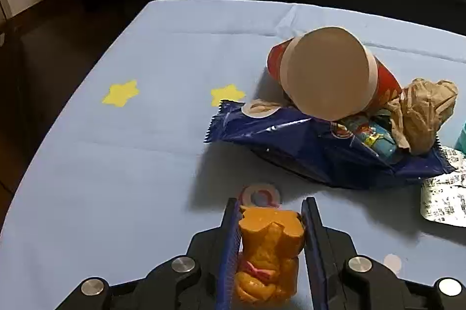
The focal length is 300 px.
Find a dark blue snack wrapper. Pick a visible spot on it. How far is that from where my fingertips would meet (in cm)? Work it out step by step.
Where the fingertips would meet: at (268, 208), depth ≈ 13.1 cm
Dark blue snack wrapper: at (319, 150), depth ≈ 14.8 cm
Forward = object depth - fingertip depth = 14.8 - 13.1 = 1.7 cm
Right of the fingertips ≈ 2.5 cm
Down from the fingertips ≈ -2.5 cm
Straight-line distance = √(forward² + right² + down²) = √(1.7² + 2.5² + (-2.5)²) = 3.9 cm
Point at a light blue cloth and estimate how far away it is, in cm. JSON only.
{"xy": [116, 190], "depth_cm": 14.8}
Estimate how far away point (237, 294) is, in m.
0.10
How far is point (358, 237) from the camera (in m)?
0.14
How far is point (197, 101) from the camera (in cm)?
19.5
